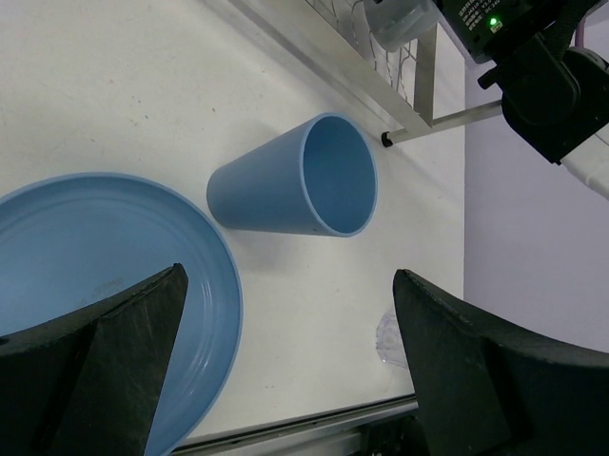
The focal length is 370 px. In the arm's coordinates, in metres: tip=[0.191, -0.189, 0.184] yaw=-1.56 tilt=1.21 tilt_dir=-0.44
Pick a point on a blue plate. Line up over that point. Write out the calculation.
Blue plate: pixel (83, 237)
Spot straight below the gripper: (112, 273)
Gap right in the image ≈ -0.022 m
Gap up in the image ≈ 0.024 m
Image right, in the arm's axes = (cos(yaw), sin(yaw)) = (cos(-1.56), sin(-1.56)) = (0.011, -1.000)
Image up, in the arm's axes = (-sin(yaw), cos(yaw)) = (1.000, 0.011)
Move = gap right · image right + gap up · image up = -0.022 · (0.011, -1.000) + 0.024 · (1.000, 0.011) = (0.024, 0.022) m
New position = tip + move = (0.191, -0.189) + (0.024, 0.022) = (0.215, -0.167) m
Length of the move = √(0.024² + 0.022²) = 0.033 m
Lined up to begin with (within 0.02 m)? 0.033 ≥ 0.02, so no
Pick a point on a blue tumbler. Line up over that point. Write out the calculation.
Blue tumbler: pixel (267, 187)
Spot straight below the gripper: (112, 273)
Gap right in the image ≈ 0.064 m
Gap up in the image ≈ 0.060 m
Image right, in the arm's axes = (cos(yaw), sin(yaw)) = (cos(-1.56), sin(-1.56)) = (0.011, -1.000)
Image up, in the arm's axes = (-sin(yaw), cos(yaw)) = (1.000, 0.011)
Move = gap right · image right + gap up · image up = 0.064 · (0.011, -1.000) + 0.060 · (1.000, 0.011) = (0.061, -0.063) m
New position = tip + move = (0.191, -0.189) + (0.061, -0.063) = (0.252, -0.252) m
Length of the move = √(0.061² + (-0.063)²) = 0.088 m
Lined up to begin with (within 0.02 m)? 0.088 ≥ 0.02, so no
